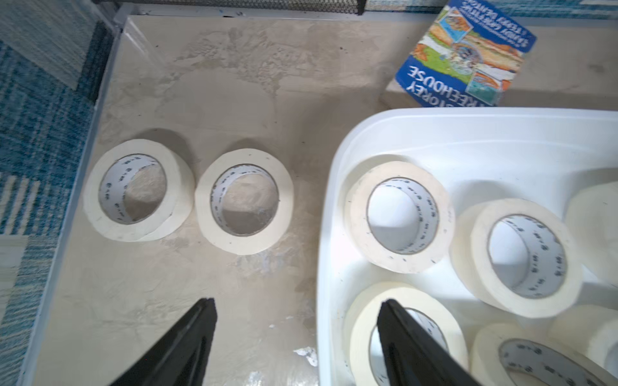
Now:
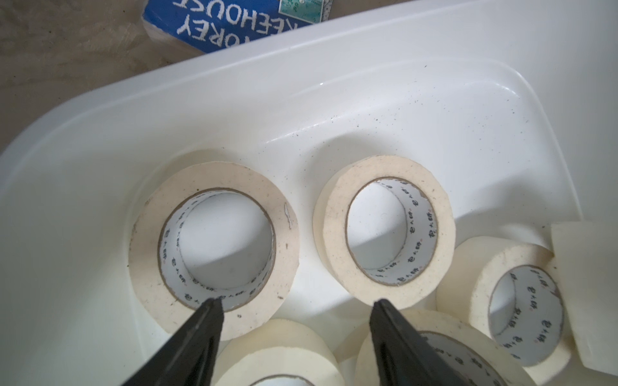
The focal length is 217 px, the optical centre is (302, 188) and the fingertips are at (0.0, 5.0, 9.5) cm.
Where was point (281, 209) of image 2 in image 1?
[446, 206]
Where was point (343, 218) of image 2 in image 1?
[488, 231]
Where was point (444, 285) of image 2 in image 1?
[561, 321]
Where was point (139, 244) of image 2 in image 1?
[360, 192]
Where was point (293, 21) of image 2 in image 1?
[474, 99]
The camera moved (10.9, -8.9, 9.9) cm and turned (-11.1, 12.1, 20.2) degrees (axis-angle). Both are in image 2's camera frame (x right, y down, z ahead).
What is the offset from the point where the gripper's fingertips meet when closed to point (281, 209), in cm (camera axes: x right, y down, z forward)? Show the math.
In image 1: (446, 206)
Lens distortion: small
With the camera's turn undone = (446, 206) rotated by (11.1, -12.1, -20.2) degrees = (381, 126)
Disparity in x = 381 − 281 = 100 px
Pixels from centre = 381 − 302 = 79 px
Depth = (focal length × move right − pixels from centre × move ahead) / disparity = (217 × 10.9 − 79 × 9.9) / 100 = (2365.3 − 782.1) / 100 = 1583.2 / 100 = 15.8 cm
Right of the camera ≈ -1.6 cm
Down from the camera ≈ 1.4 cm
Offset = (right, down, depth) − fingertips = (-1.6, 1.4, 15.8) − (0.0, 5.0, 9.5) = (-1.6, -3.6, 6.3) cm
Is that point where the fingertips would close? no
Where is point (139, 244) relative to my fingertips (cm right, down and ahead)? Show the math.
In image 1: (360, 192)
Lens distortion: small
With the camera's turn undone = (360, 192) rotated by (11.1, -12.1, -20.2) degrees = (305, 139)
Disparity in x = 305 − 139 = 166 px
Pixels from centre = 305 − 302 = 3 px
Depth = (focal length × move right − pixels from centre × move ahead) / disparity = (217 × 10.9 − 3 × 9.9) / 166 = (2365.3 − 29.7) / 166 = 2335.6 / 166 = 14.1 cm
Right of the camera ≈ -10.6 cm
Down from the camera ≈ 3.4 cm
Offset = (right, down, depth) − fingertips = (-10.6, 3.4, 14.1) − (0.0, 5.0, 9.5) = (-10.6, -1.6, 4.6) cm
Is that point where the fingertips would close? no
